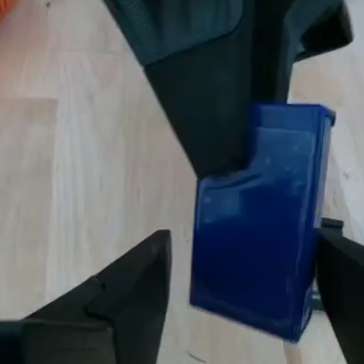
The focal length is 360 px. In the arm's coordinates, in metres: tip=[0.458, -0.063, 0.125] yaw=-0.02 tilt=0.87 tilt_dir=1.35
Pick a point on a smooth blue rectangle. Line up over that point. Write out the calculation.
Smooth blue rectangle: pixel (265, 215)
Spot straight below the gripper: (239, 241)
Error right in the image ≈ -0.001 m
Error up in the image ≈ -0.001 m
Image right, in the arm's axes = (cos(yaw), sin(yaw)) = (cos(-0.02), sin(-0.02)) = (1.000, -0.020)
Image up, in the arm's axes = (-sin(yaw), cos(yaw)) = (0.020, 1.000)
Move = error right * image right + error up * image up = -0.001 * (1.000, -0.020) + (-0.001) * (0.020, 1.000) = (-0.001, -0.001) m
Target = tip + move = (0.458, -0.063) + (-0.001, -0.001) = (0.457, -0.064) m
Distance to move = sqrt((-0.001)^2 + (-0.001)^2) = 0.001 m
Lined up before the move (within 0.02 m)? 0.001 < 0.02, so yes
